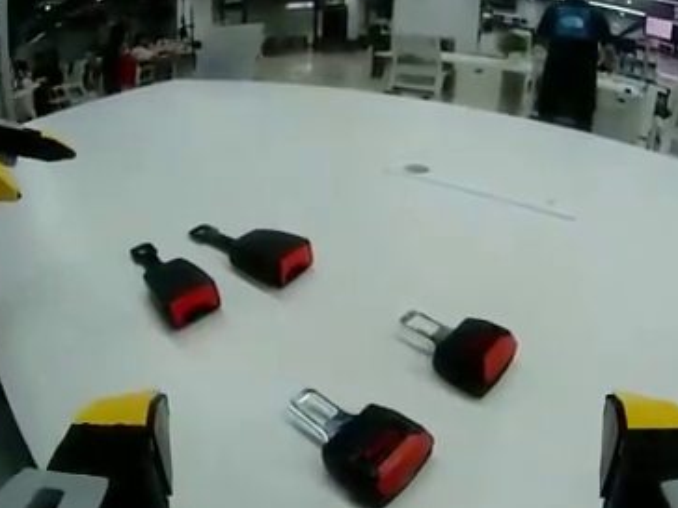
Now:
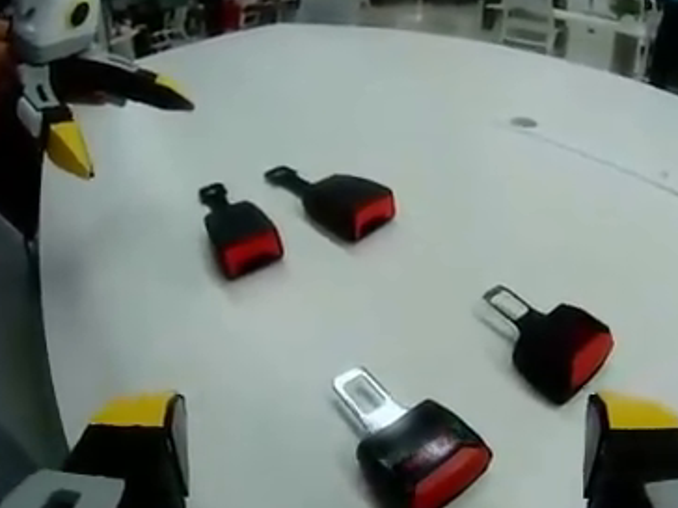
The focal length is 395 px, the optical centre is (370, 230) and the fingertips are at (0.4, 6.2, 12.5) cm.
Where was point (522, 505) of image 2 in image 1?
[464, 482]
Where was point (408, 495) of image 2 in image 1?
[373, 480]
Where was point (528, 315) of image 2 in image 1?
[440, 331]
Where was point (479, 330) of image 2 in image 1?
[400, 348]
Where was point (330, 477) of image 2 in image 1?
[298, 481]
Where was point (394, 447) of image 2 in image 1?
[354, 445]
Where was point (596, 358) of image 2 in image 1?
[504, 357]
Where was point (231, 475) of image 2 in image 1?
[213, 493]
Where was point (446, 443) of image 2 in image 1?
[397, 435]
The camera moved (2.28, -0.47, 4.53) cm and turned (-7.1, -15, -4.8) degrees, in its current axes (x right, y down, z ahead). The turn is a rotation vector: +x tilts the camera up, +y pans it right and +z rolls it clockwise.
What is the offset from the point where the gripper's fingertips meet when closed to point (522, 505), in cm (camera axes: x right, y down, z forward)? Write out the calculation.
Same point in image 1: (464, 482)
Lens distortion: too large to triangulate
Depth: about 14.8 cm
Right of the camera: about 7.4 cm
Down from the camera: about 13.4 cm
From the fingertips = (right, down, depth) - fingertips = (7.4, 13.4, 14.8) - (0.4, 6.2, 12.5) = (7.0, 7.2, 2.3) cm
Would the fingertips close on that exact spot? no
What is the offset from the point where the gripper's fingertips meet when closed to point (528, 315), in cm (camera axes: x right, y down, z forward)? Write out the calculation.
Same point in image 1: (440, 331)
Lens distortion: too large to triangulate
Depth: about 23.2 cm
Right of the camera: about 9.9 cm
Down from the camera: about 5.4 cm
From the fingertips = (right, down, depth) - fingertips = (9.9, 5.4, 23.2) - (0.4, 6.2, 12.5) = (9.5, -0.8, 10.7) cm
Would the fingertips close on that exact spot? no
